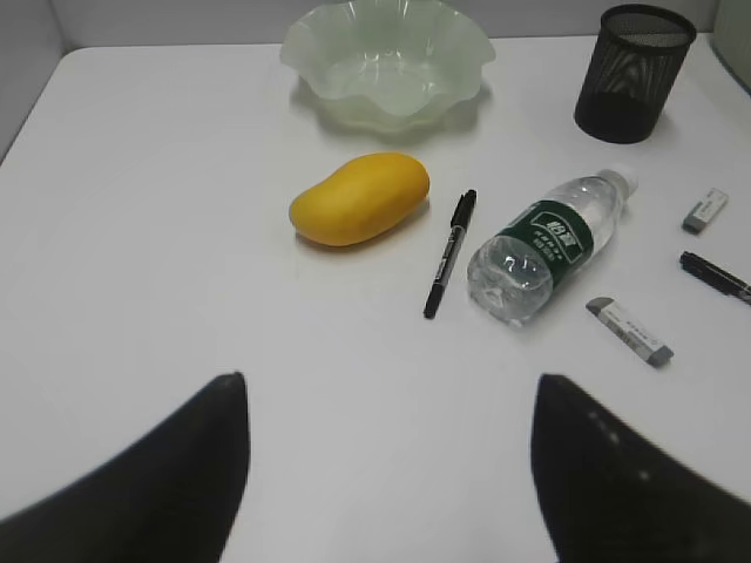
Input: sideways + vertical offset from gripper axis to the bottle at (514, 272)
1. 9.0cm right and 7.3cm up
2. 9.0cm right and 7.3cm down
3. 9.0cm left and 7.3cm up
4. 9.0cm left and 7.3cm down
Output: 2
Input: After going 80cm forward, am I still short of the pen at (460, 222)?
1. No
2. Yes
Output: 1
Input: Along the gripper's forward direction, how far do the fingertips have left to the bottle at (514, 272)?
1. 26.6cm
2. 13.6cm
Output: 1
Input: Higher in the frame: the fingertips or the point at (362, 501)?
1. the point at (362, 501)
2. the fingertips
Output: 2
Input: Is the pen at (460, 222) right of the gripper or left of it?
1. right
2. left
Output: 1
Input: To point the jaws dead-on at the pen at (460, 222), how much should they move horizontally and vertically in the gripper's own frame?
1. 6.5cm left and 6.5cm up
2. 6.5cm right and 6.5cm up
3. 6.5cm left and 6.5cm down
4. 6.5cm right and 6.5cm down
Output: 4
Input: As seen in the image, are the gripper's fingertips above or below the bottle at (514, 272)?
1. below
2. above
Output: 1
